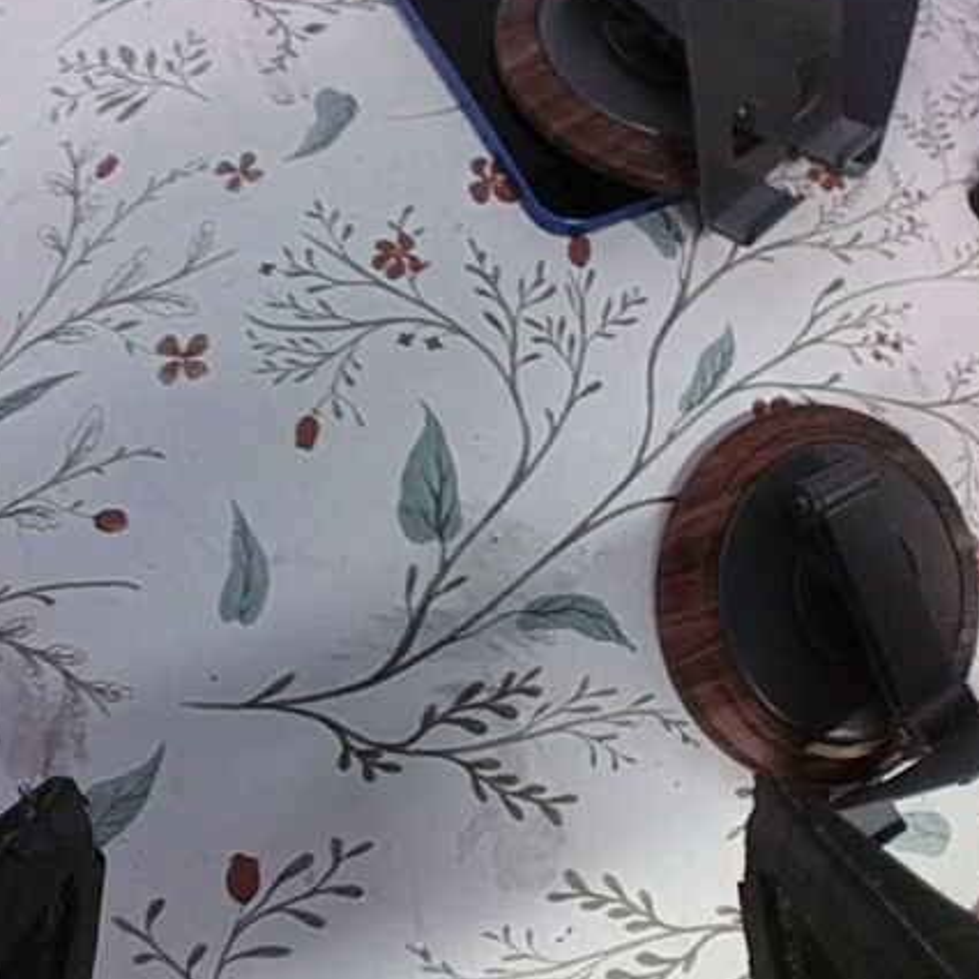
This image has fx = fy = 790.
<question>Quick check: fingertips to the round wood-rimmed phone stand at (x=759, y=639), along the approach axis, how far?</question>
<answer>Still 6cm.</answer>
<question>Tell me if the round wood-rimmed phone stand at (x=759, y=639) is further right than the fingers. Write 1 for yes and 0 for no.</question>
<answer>1</answer>
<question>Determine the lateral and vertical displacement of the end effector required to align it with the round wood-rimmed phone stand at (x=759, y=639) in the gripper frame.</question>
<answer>Move 7cm to the right and 2cm down.</answer>
